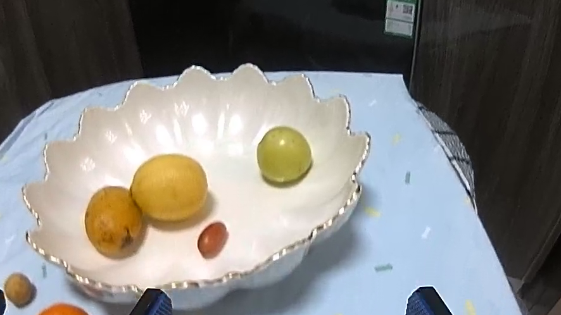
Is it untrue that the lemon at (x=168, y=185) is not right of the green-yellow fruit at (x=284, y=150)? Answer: No.
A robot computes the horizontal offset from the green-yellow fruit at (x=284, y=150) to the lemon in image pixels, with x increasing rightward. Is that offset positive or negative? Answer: Negative.
